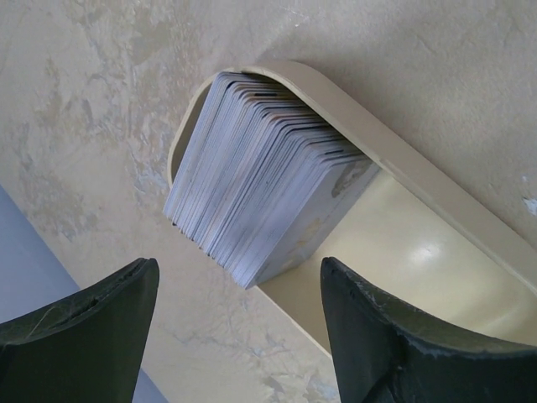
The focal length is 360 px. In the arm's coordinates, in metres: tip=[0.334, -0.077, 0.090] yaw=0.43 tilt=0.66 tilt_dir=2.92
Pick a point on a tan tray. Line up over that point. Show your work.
Tan tray: pixel (420, 239)
Spot straight below the gripper: (262, 244)
Offset right in the image ≈ 0.060 m
Offset up in the image ≈ -0.009 m
Image right, in the arm's axes = (cos(yaw), sin(yaw)) = (cos(0.43), sin(0.43)) = (0.909, 0.417)
Image up, in the arm's axes = (-sin(yaw), cos(yaw)) = (-0.417, 0.909)
Move = offset right · image right + offset up · image up = 0.060 · (0.909, 0.417) + (-0.009) · (-0.417, 0.909) = (0.058, 0.017) m
New position = tip + move = (0.334, -0.077) + (0.058, 0.017) = (0.392, -0.060) m
Distance to move = √(0.058² + 0.017²) = 0.060 m
Lined up already (within 0.02 m)? 0.060 ≥ 0.02, so no
